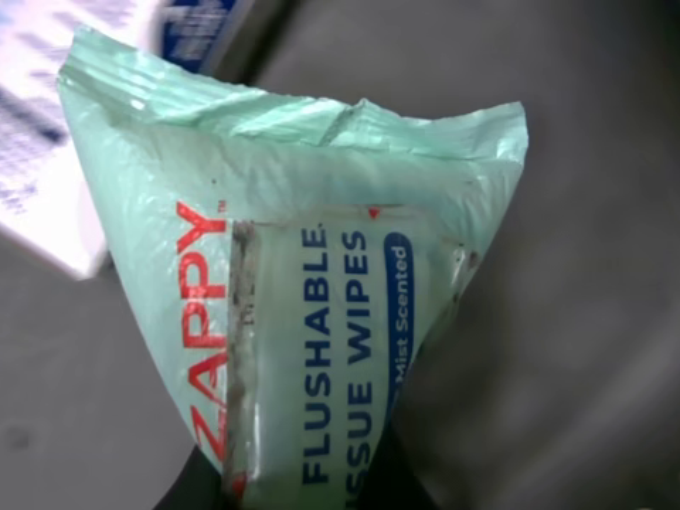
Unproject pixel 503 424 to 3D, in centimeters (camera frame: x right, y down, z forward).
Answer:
(4.0, 4.2, 11.7)

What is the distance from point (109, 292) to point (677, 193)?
0.438 feet

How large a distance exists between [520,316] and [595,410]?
0.030 metres

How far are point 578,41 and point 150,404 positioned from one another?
0.129m

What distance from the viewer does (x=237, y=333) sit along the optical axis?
6.6 cm

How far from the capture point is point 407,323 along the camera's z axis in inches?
2.87

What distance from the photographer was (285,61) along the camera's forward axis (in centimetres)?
10.0

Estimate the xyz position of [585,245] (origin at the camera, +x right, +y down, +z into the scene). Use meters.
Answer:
(0.058, -0.002, 0.113)

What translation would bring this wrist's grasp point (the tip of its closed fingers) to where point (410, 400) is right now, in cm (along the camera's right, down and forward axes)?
(2.6, 0.2, 2.2)

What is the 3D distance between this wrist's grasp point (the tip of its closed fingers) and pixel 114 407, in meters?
0.049

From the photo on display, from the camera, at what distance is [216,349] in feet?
0.222

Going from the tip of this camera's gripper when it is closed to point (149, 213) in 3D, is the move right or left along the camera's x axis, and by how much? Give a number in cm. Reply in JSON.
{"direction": "left", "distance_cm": 2.2}

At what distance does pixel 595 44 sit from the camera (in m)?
0.104

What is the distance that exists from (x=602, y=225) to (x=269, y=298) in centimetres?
8.6

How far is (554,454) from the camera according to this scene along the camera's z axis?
0.386ft

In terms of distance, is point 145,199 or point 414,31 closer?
point 145,199

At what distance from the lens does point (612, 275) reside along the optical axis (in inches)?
4.49

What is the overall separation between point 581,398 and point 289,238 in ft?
0.295

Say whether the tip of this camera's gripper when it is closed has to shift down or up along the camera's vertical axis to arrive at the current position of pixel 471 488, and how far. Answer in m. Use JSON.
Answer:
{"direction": "down", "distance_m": 0.024}

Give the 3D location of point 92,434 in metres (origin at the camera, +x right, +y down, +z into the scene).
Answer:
(-0.062, 0.045, 0.110)

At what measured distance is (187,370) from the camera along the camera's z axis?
0.070 m

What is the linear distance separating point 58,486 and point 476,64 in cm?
14.4

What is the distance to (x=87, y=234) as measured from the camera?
91mm

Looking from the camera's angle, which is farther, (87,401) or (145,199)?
(87,401)
